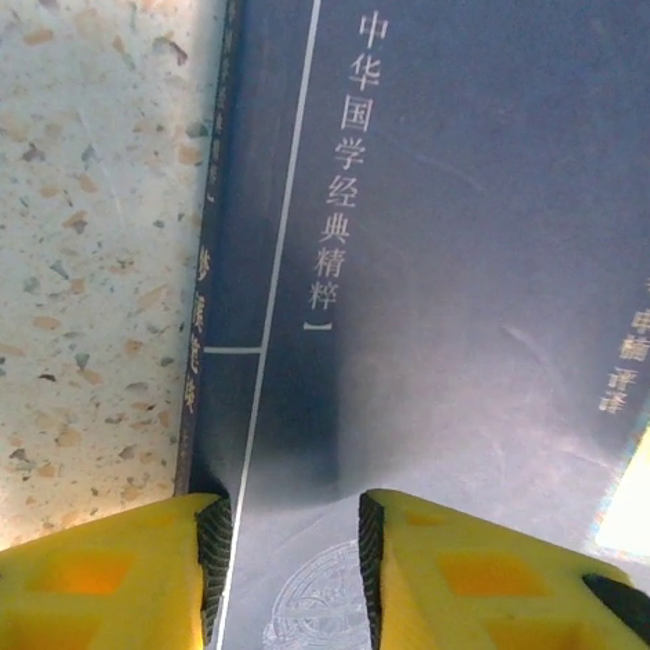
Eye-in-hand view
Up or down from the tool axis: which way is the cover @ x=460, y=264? up
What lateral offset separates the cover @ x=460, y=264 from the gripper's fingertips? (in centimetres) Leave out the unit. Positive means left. -2.7
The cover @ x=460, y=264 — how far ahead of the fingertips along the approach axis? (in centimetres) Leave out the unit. 1.1
